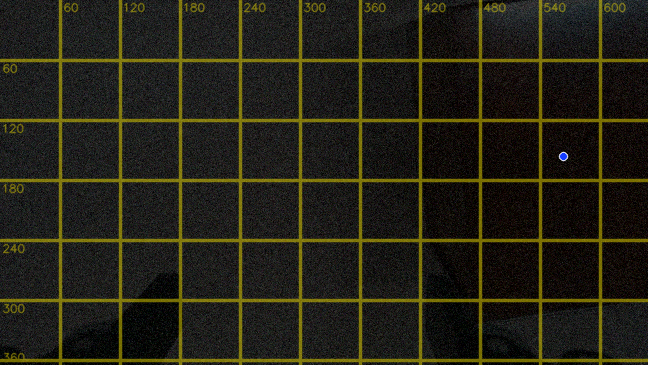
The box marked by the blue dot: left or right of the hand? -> Right.
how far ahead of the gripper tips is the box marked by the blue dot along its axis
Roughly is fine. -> 266 mm.
